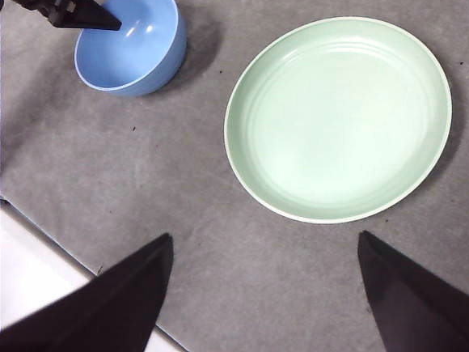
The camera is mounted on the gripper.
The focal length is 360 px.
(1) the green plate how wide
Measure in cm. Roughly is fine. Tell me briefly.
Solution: Width-wise, the green plate comes in at 20 centimetres.
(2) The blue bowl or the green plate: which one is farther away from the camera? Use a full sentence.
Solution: From the camera's viewpoint, the farther of the blue bowl and the green plate is the blue bowl.
